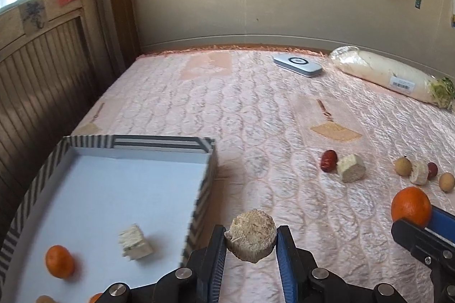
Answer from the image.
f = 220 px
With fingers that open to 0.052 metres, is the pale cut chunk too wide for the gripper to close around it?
No.
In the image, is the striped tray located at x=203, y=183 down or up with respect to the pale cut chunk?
up
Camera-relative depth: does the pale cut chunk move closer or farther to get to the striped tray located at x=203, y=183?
farther
